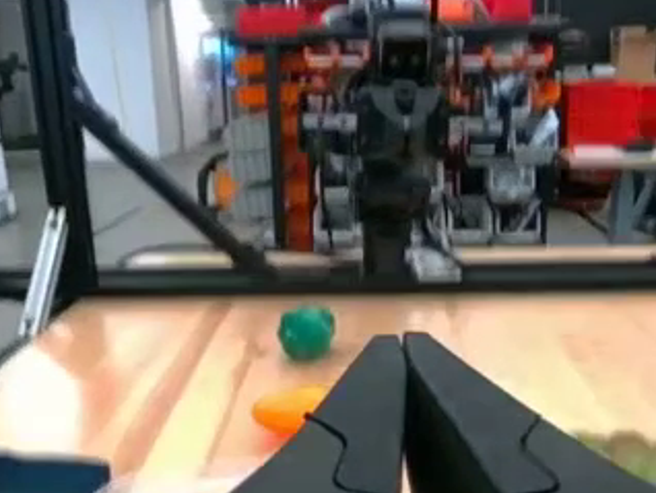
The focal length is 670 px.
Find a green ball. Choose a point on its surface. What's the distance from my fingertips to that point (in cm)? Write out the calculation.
Where the fingertips would meet: pixel (397, 357), depth ≈ 10.9 cm
Green ball: pixel (310, 322), depth ≈ 58.1 cm
Forward = object depth − fingertip depth = 58.1 − 10.9 = 47.2 cm
Right of the fingertips ≈ -3.0 cm
Down from the fingertips ≈ 5.0 cm
Straight-line distance = √(forward² + right² + down²) = √(47.2² + (-3.0)² + 5.0²) = 47.6 cm
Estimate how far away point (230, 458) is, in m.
0.451
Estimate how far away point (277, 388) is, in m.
0.540
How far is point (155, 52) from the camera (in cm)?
448.9
